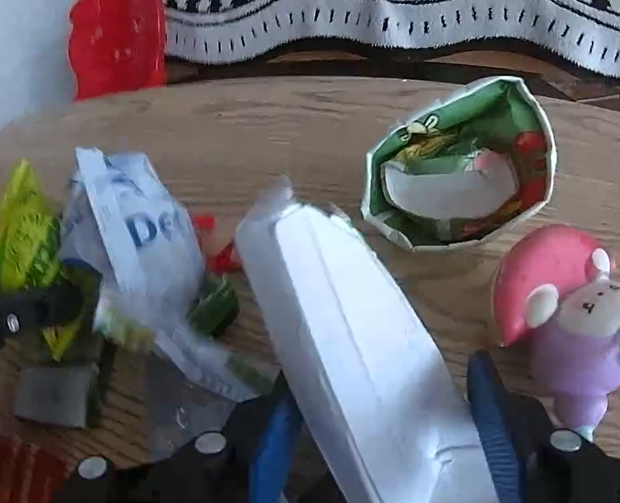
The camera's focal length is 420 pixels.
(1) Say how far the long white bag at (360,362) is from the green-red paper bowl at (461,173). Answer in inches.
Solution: 4.1 in
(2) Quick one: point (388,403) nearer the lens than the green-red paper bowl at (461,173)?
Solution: Yes
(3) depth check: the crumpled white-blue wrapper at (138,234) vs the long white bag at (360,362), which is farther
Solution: The crumpled white-blue wrapper
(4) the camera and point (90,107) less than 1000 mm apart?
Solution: Yes
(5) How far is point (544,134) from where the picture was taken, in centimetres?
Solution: 14.7 cm
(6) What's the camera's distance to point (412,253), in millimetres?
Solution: 190 mm
